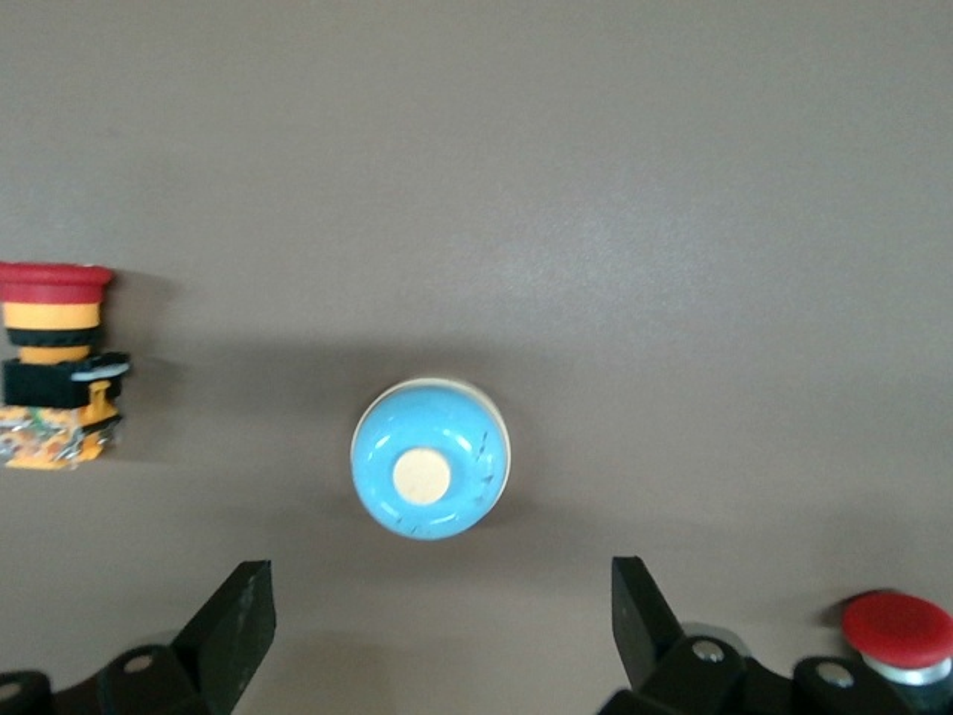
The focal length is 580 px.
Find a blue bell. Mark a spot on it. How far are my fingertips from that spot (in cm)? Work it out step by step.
Where the fingertips would meet: pixel (441, 569), depth: about 16.4 cm
Blue bell: pixel (432, 456), depth: about 20.0 cm
Forward = object depth - fingertip depth = 20.0 - 16.4 = 3.6 cm
Right of the fingertips: about -0.6 cm
Down from the fingertips: about -2.6 cm
Straight-line distance = sqrt(forward^2 + right^2 + down^2) = sqrt(3.6^2 + (-0.6)^2 + (-2.6)^2) = 4.5 cm
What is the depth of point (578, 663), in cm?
24.8
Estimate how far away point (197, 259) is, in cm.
23.5
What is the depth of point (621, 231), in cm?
23.4
